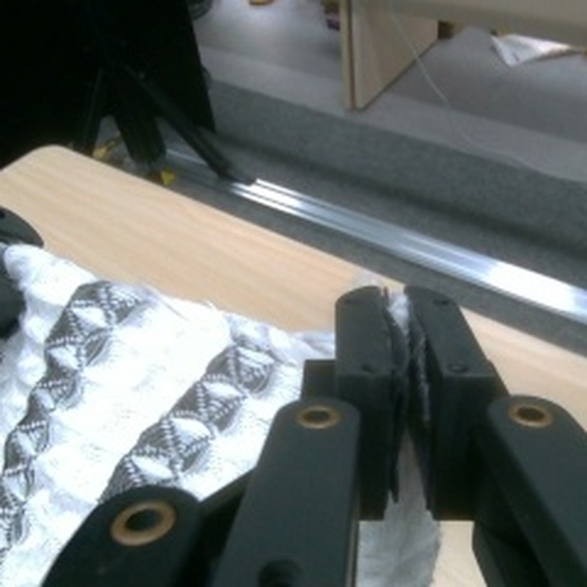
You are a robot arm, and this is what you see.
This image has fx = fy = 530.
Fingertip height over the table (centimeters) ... 21.5
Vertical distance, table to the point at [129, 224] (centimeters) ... 0.0
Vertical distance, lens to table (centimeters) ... 30.6
